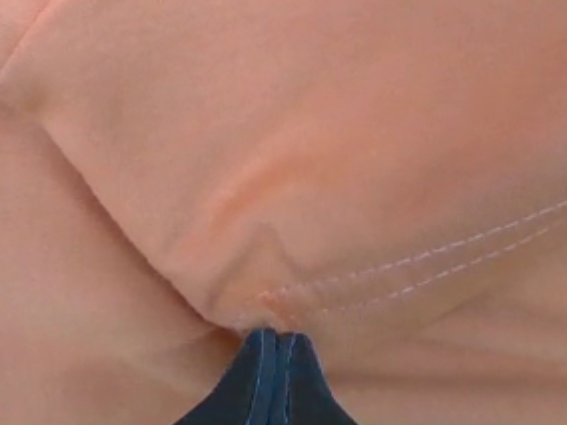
**Question:** Could you estimate how far the point at (268,118) is from the camera?
**Answer:** 14.6 cm

**Question:** For this image, determine the depth of the point at (168,6).
**Answer:** 14.3 cm

**Question:** I'm wondering how far the point at (416,212) is from the point at (526,330).
**Answer:** 3.8 cm

**Question:** Between the point at (268,118) and the point at (554,334), how far is it?
**Answer:** 7.4 cm

